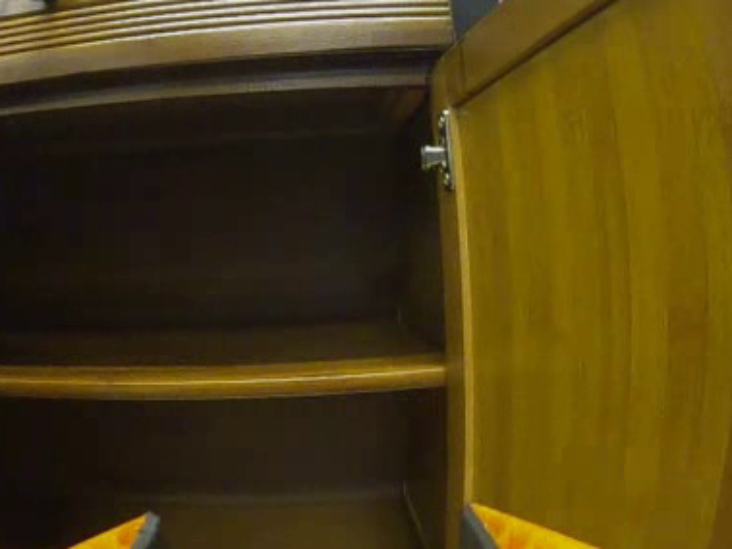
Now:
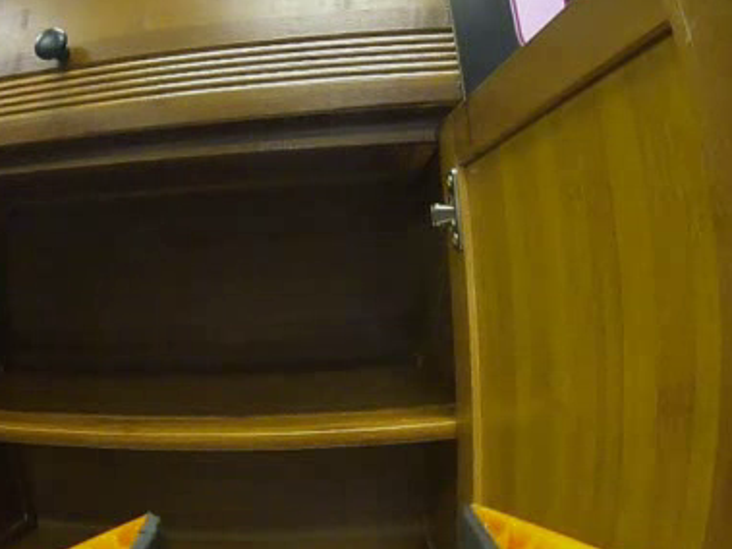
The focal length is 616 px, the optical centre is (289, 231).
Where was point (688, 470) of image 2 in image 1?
[703, 393]
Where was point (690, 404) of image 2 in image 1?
[703, 324]
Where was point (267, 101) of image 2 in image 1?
[258, 42]
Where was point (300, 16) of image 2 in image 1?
out of view
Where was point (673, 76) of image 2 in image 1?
[677, 2]
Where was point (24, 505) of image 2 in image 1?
[3, 462]
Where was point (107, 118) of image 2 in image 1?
[95, 58]
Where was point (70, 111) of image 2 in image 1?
[57, 51]
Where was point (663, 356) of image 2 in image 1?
[673, 278]
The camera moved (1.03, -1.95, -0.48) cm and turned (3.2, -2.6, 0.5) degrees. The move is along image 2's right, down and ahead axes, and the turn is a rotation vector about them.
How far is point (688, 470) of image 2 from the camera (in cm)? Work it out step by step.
Match in image 1: (703, 393)
Lens distortion: too large to triangulate
Depth: about 14.1 cm
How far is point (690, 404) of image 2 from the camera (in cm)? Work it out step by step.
Match in image 1: (703, 324)
Lens distortion: too large to triangulate
Depth: about 14.5 cm
